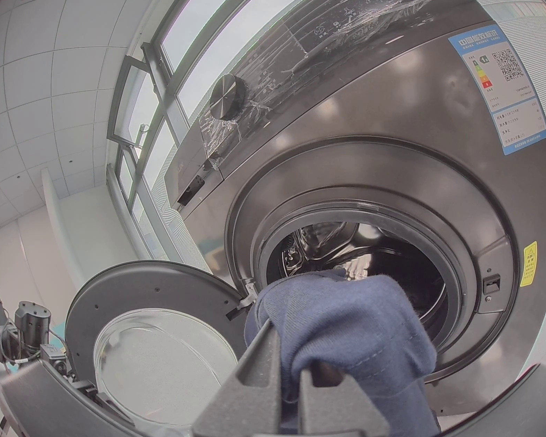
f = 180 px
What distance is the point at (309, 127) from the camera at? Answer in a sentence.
The camera sees the point at (309, 127) at a depth of 16.9 centimeters.
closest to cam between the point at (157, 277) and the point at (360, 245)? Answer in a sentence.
In this photo, of the point at (157, 277) and the point at (360, 245), the one closer to the camera is the point at (157, 277).
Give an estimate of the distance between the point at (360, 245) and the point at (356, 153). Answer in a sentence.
Taking depth into account, the point at (360, 245) and the point at (356, 153) are 39.1 centimeters apart.
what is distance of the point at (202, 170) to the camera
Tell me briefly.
The point at (202, 170) sits 27.9 centimeters from the camera.
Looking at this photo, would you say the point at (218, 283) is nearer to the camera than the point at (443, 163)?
no
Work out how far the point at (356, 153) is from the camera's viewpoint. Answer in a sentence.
The image puts the point at (356, 153) at a depth of 15.7 centimeters.
